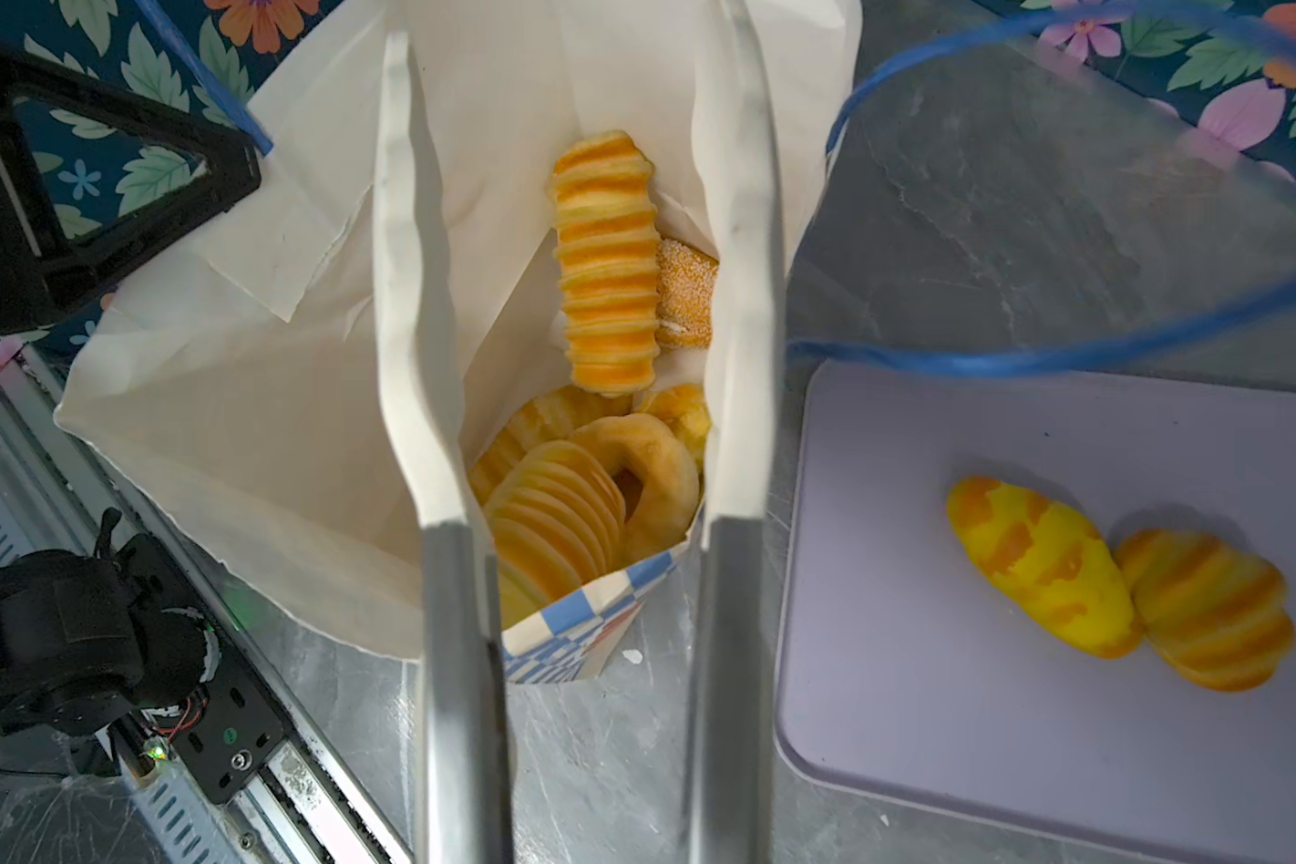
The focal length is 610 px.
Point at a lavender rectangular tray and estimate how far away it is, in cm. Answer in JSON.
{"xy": [937, 705], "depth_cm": 37.9}
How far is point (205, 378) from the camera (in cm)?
22.2
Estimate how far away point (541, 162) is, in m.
0.36
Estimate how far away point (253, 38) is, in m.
0.52
